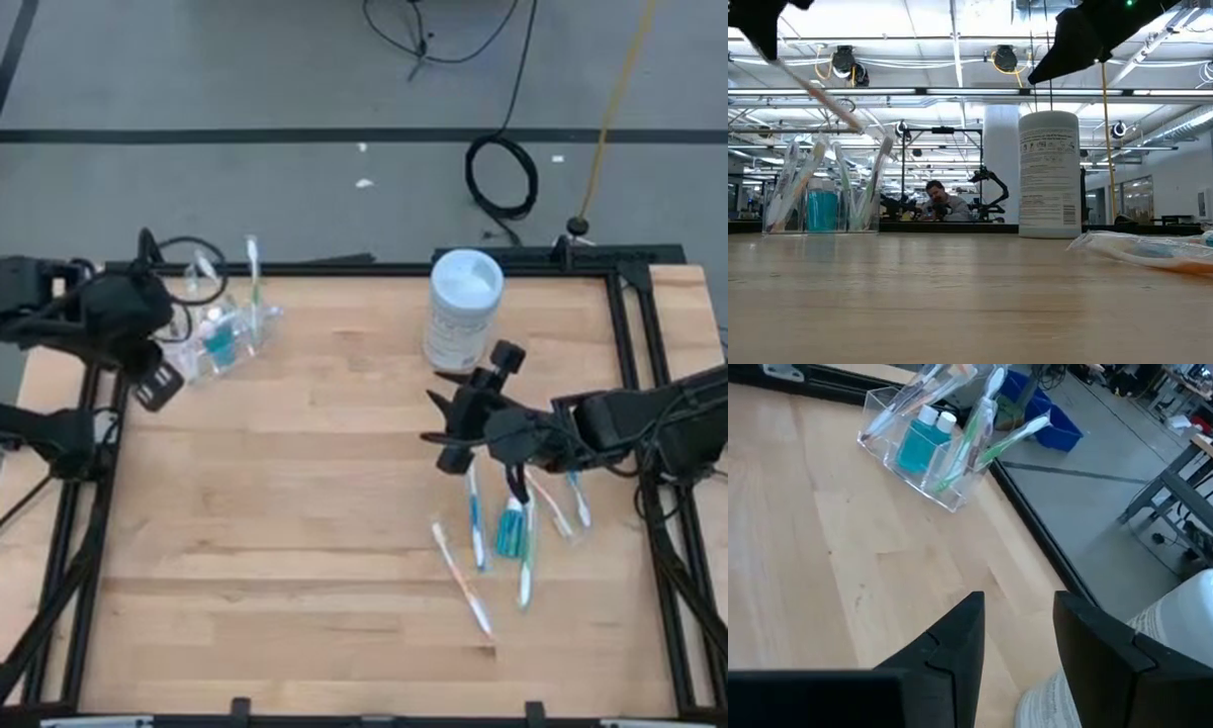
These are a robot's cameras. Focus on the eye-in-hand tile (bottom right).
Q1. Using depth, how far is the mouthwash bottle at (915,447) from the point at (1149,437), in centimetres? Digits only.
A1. 542.8

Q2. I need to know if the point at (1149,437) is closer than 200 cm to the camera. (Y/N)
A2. N

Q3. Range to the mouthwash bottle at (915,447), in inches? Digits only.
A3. 17.9

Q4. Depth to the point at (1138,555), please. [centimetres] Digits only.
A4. 239.8

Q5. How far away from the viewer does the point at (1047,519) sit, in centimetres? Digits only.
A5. 220.5

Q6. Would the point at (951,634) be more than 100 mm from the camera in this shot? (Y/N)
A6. N

